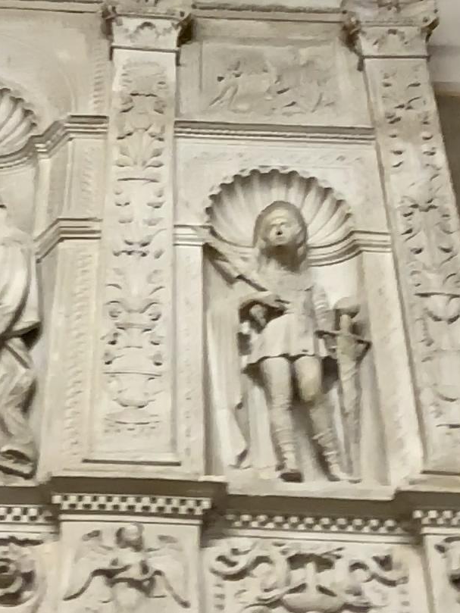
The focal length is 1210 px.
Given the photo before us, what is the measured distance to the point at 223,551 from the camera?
1930mm

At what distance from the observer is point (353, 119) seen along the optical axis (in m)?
2.65

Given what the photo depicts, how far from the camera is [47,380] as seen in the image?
213cm

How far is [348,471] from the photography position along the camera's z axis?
2.15 metres

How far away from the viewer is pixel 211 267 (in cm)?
238

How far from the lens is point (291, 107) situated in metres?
2.67

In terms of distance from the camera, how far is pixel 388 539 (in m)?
1.97

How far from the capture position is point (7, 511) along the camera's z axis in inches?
76.1
